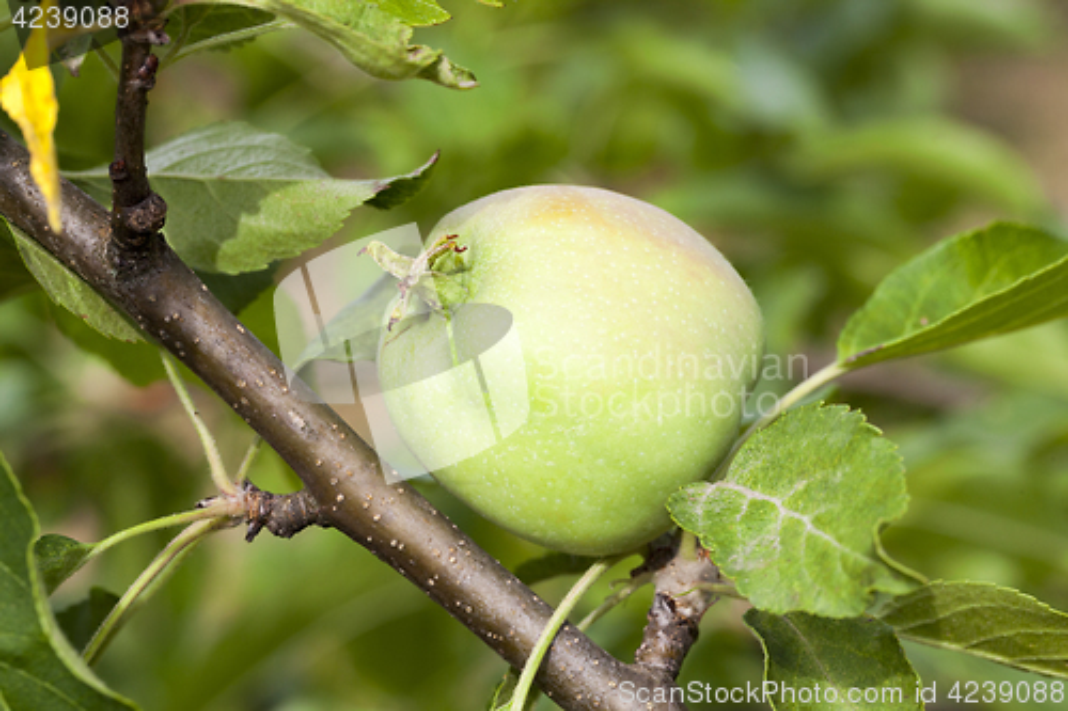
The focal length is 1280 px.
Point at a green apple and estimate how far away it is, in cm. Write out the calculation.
Pixel: (567, 361)
Endpoints: (370, 250), (737, 425)
Size in pixels = sqrt((737 - 370)^2 + (425 - 250)^2) = 407 px
Actual size: about 6.8 cm
Distance from the camera = focal length * actual size / size in pixels = 1280 * 6.8 / 407 = 21.4 cm
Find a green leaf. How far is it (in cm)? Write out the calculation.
Pixel: (253, 197)
Endpoints: (69, 176), (411, 193)
Size in pixels = sqrt((411 - 69)^2 + (193 - 176)^2) = 342 px
Actual size: about 6.3 cm
Distance from the camera = focal length * actual size / size in pixels = 1280 * 6.3 / 342 = 23.6 cm
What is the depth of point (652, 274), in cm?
21.8
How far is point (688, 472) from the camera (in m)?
0.220
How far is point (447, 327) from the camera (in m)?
0.219
